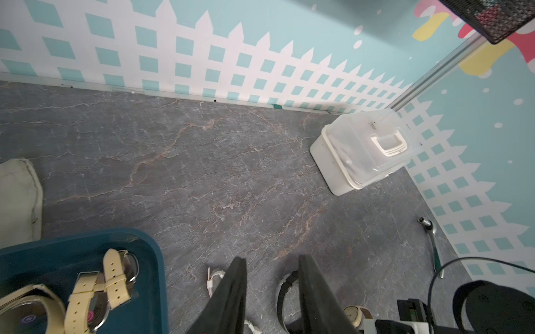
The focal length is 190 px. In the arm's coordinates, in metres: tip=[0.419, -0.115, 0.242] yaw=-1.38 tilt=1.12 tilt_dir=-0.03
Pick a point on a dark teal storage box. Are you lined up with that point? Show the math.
Dark teal storage box: pixel (49, 262)
Spot straight below the gripper: (205, 288)
Gap right in the picture ≈ -0.172 m
Gap up in the picture ≈ 0.020 m
Picture right, in the arm's axes = (cos(yaw), sin(yaw)) = (cos(-1.38), sin(-1.38)) = (0.190, -0.982)
Picture up, in the arm's axes = (-sin(yaw), cos(yaw)) = (0.982, 0.190)
Move = gap right × picture right + gap up × picture up = -0.172 × (0.190, -0.982) + 0.020 × (0.982, 0.190) = (-0.013, 0.173) m
New position = tip + move = (0.419, -0.115) + (-0.013, 0.173) = (0.406, 0.058) m
Length of the move = √((-0.013)² + 0.173²) = 0.173 m
Lined up (within 0.02 m)? 0.173 ≥ 0.02, so no
